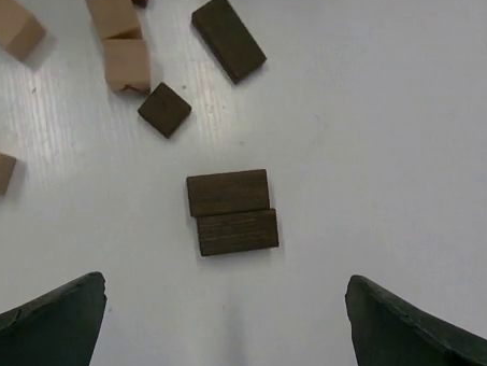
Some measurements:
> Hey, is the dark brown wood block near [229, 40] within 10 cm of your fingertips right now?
Nope
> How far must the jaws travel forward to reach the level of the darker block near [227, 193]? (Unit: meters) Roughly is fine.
About 0.14 m
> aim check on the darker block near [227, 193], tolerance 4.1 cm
Nope
